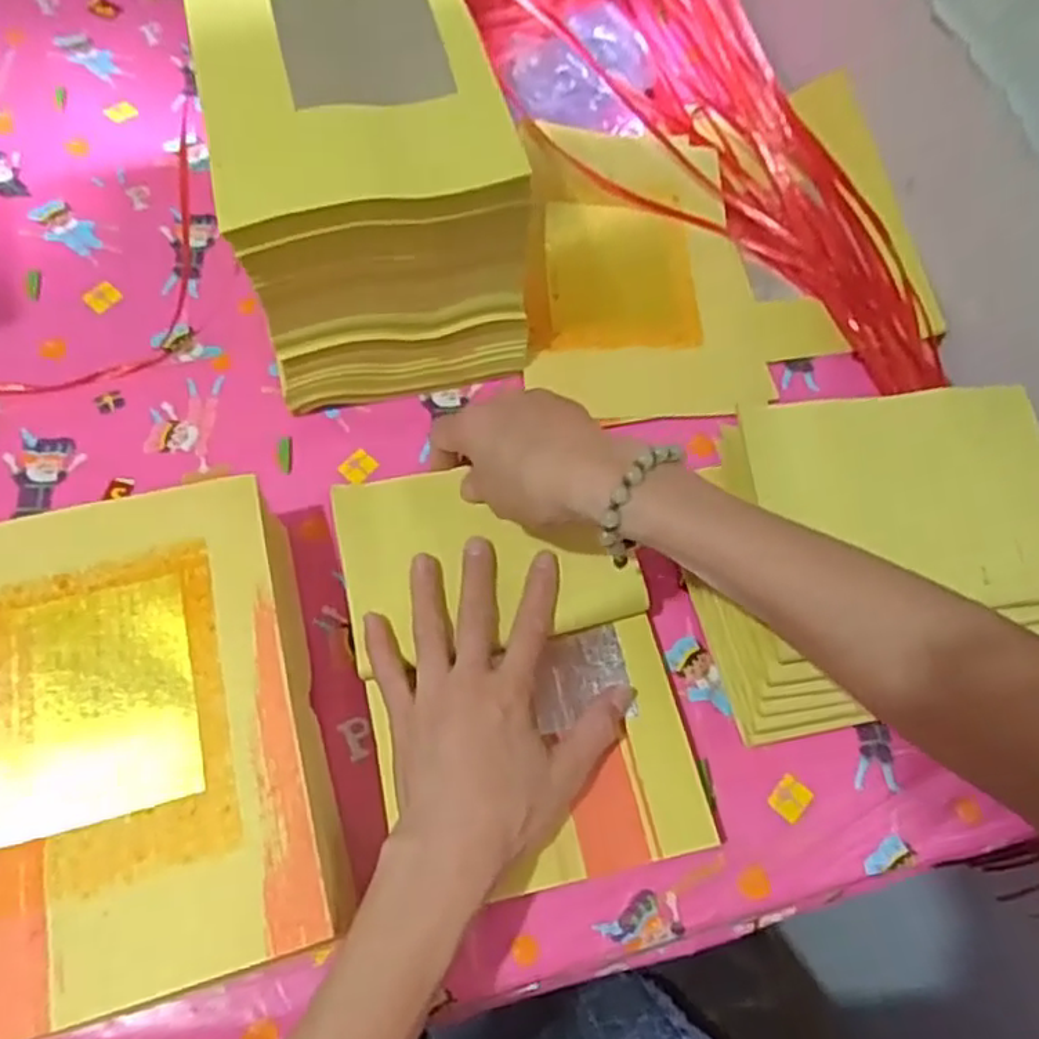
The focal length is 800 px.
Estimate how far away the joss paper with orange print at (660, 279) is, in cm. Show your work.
Edge pixels: (644, 137), (644, 420)
Real span: about 19.7 cm
Apparent span = 420 - 137 = 283 px
Depth = focal length * real span / apparent span = 800 * 19.7 / 283 = 55.7 cm
